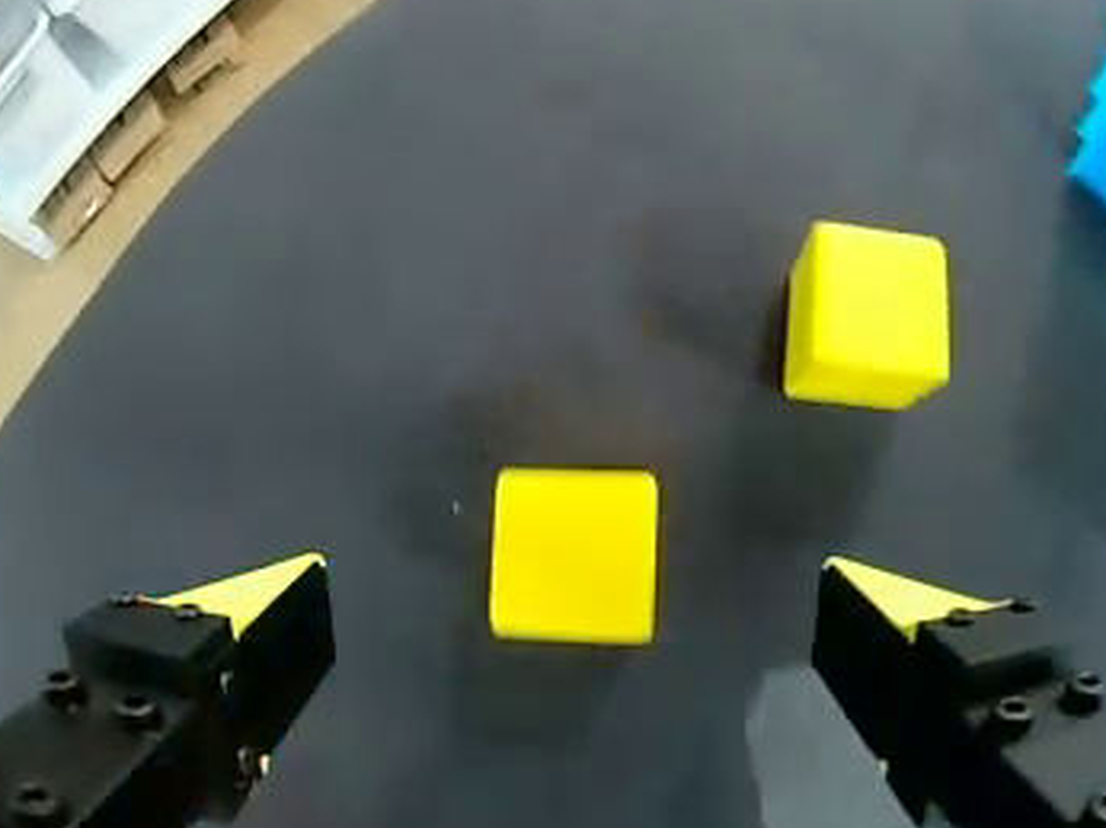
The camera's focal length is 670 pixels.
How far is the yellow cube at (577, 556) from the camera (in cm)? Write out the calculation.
Real span ≈ 2.9 cm
Edge pixels: (494, 554), (654, 558)
Span in the image = √((654 − 494)² + (558 − 554)²) = 160 px
Depth = focal length × real span / span in the image = 670 × 2.9 / 160 = 12.1 cm
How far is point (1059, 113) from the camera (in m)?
0.170
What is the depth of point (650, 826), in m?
0.120
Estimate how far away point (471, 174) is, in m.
0.179
